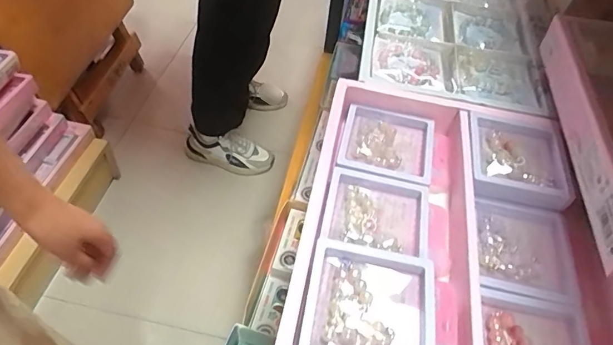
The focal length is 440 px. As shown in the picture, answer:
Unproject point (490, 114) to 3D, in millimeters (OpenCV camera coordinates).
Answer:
(188, -60, 448)

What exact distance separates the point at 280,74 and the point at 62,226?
1108mm

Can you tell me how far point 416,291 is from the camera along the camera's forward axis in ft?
1.064

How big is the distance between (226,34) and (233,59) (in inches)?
2.93

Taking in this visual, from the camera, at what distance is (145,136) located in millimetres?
1471

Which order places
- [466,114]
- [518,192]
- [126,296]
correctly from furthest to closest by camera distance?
[126,296] > [466,114] > [518,192]

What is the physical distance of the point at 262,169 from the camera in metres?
1.285

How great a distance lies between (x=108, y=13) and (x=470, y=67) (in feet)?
3.977

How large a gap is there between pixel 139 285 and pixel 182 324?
0.148m

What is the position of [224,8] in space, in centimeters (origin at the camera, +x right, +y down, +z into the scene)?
(-20.3, -40.7, 108.4)

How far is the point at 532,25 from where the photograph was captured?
1.844 ft

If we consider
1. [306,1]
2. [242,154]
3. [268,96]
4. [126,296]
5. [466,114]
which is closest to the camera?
[466,114]

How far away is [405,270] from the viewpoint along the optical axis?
331 mm

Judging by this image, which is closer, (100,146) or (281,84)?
(100,146)

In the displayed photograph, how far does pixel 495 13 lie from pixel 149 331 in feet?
3.098

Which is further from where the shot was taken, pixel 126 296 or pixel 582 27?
pixel 126 296

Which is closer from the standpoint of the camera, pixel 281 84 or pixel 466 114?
pixel 466 114

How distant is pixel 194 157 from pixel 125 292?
1.432 feet

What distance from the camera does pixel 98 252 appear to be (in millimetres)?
499

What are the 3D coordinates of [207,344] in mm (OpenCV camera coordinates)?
(-226, 395, 1002)

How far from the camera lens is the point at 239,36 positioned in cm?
111.5

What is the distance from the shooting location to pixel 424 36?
1.750ft

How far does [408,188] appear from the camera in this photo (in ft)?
1.323
